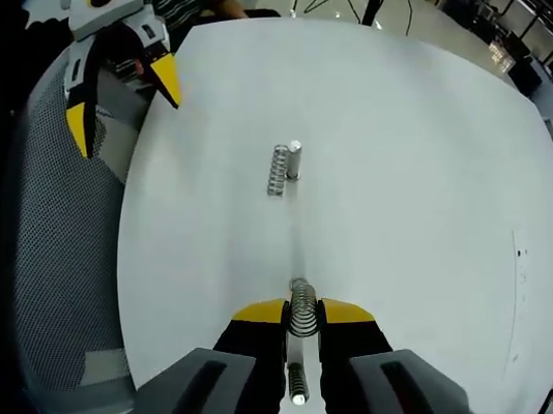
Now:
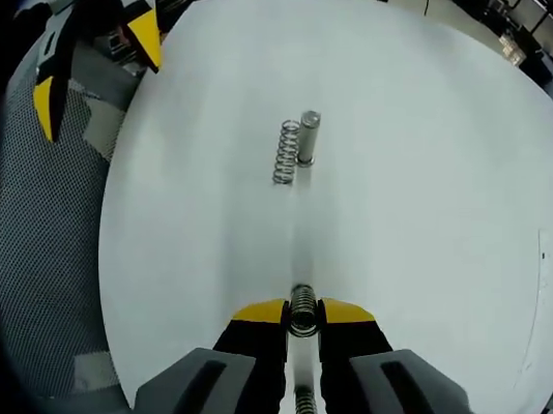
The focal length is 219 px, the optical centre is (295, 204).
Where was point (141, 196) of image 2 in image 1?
[155, 206]
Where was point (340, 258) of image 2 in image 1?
[323, 256]
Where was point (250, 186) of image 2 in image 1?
[249, 199]
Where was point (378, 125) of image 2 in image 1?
[356, 144]
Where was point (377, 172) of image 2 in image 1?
[354, 185]
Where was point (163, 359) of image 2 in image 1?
[173, 347]
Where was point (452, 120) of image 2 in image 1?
[426, 135]
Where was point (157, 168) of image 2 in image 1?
[170, 182]
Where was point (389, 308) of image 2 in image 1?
[367, 299]
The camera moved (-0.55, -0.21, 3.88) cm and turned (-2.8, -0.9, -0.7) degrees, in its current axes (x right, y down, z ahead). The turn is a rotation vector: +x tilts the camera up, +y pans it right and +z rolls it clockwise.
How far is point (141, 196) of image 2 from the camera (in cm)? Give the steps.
Match in image 1: (155, 206)
Lens distortion: too large to triangulate
Estimated depth ≈ 16.4 cm
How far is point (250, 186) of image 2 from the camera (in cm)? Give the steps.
Match in image 1: (249, 199)
Lens distortion: small
With the camera's turn undone = (249, 199) rotated by (2.8, 0.9, 0.7) degrees = (253, 188)
Disparity in x = 253 - 250 = 3 px, too small to triangulate
Estimated depth ≈ 16.8 cm
